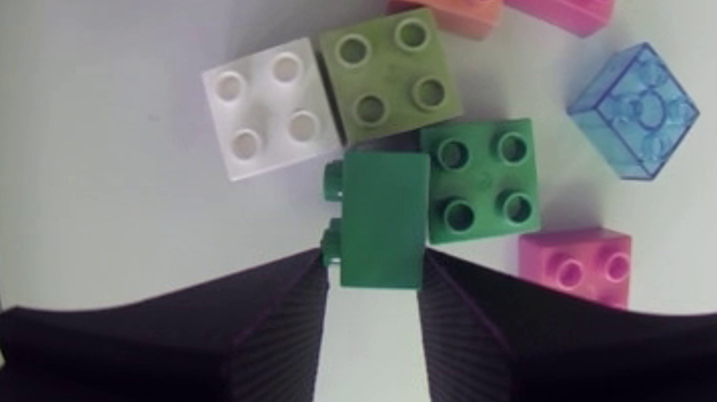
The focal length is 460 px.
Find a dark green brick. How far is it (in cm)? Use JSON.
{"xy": [381, 211], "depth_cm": 10.0}
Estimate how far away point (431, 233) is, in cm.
11.6
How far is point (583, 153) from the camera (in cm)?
13.9
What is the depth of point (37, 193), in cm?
13.3
